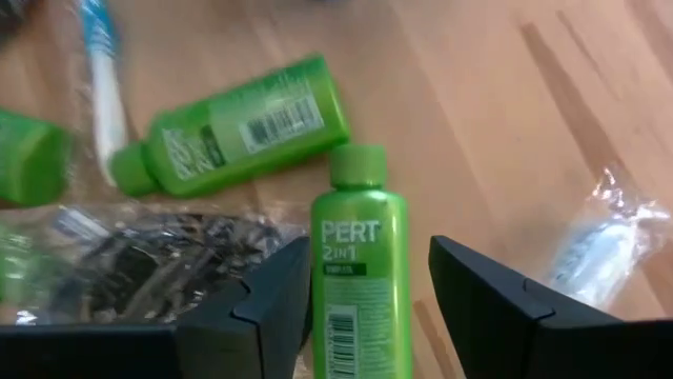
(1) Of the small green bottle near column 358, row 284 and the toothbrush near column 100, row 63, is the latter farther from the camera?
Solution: Yes
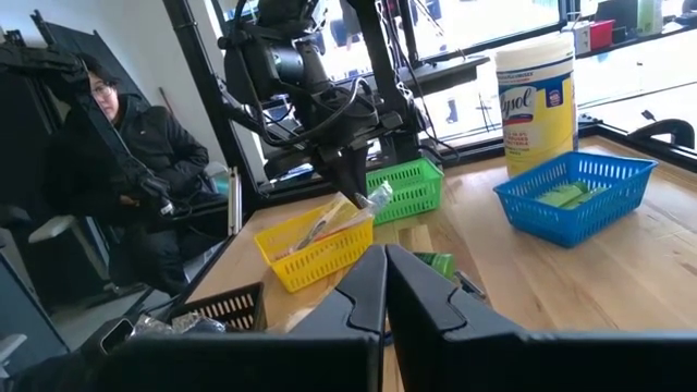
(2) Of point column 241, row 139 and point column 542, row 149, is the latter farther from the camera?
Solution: No
